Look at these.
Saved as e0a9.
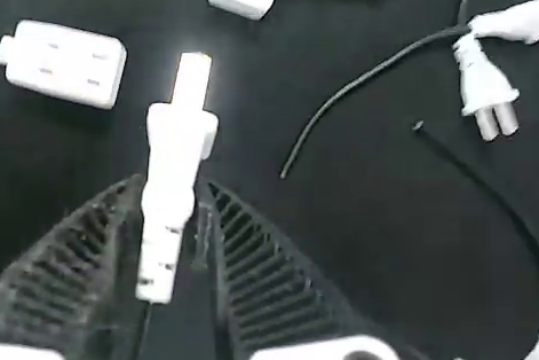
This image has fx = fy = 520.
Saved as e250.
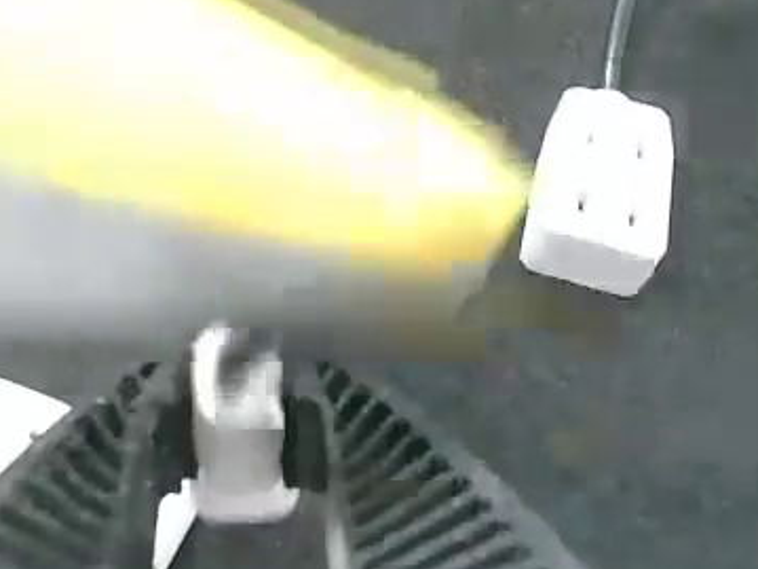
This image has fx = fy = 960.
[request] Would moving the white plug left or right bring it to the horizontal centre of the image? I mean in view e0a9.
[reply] right
